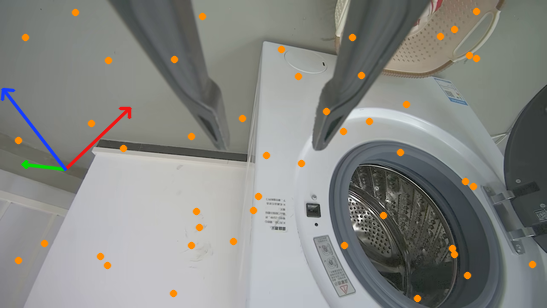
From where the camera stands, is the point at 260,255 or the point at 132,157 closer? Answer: Depth-wise, of the point at 260,255 and the point at 132,157, the nearer is the point at 260,255.
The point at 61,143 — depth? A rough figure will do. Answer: Seen from the camera, the point at 61,143 lies at a depth of 0.97 m.
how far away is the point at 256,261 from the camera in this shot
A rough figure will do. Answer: From the lens, the point at 256,261 is about 0.27 m away.
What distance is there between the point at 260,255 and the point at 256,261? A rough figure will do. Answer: The point at 260,255 and the point at 256,261 sit about 0.01 m from each other.
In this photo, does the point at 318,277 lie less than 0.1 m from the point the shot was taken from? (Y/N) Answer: N
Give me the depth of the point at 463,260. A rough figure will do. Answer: Measured from the camera, the point at 463,260 is 0.42 m away.
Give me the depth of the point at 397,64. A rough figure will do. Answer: Measured from the camera, the point at 397,64 is 0.52 m away.
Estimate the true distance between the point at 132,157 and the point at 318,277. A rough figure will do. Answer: Between the point at 132,157 and the point at 318,277, the distance is 0.98 m.
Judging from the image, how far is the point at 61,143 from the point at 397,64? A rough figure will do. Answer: The distance of the point at 61,143 from the point at 397,64 is about 1.42 m.
